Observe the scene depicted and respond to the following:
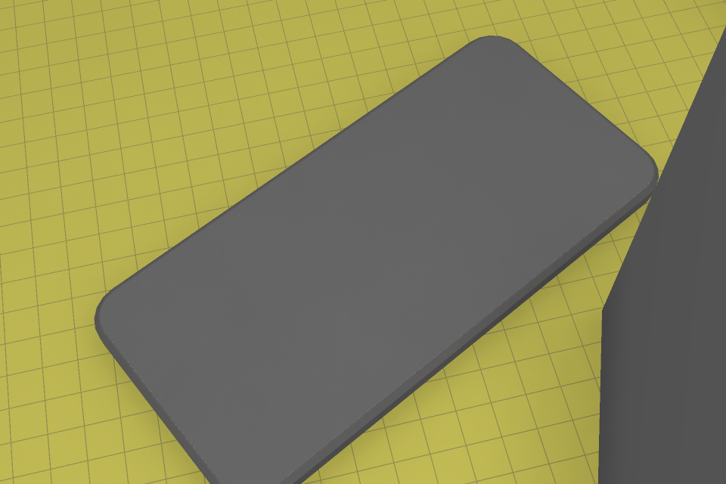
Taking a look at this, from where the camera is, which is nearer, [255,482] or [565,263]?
[255,482]

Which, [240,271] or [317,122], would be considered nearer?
[240,271]

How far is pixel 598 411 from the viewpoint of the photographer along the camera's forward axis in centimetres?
26.4

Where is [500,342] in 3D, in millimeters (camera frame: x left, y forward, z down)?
(-38, 274, 28)

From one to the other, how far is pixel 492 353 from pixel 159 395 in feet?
0.299

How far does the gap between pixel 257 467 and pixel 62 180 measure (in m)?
0.115

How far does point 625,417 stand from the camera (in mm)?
227

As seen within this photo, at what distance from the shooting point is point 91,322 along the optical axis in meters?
0.280

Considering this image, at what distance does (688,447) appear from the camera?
169 millimetres

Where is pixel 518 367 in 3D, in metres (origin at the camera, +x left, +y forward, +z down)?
(-0.043, 0.270, 0.035)

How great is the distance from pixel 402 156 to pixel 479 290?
50 millimetres

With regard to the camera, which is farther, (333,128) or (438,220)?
(333,128)

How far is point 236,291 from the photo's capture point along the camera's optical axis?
275 millimetres

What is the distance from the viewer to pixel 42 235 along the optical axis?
0.968 ft

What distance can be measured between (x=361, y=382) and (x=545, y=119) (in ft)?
0.334

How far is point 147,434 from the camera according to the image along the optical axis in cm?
26.4

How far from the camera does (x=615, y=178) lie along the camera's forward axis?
0.951 feet
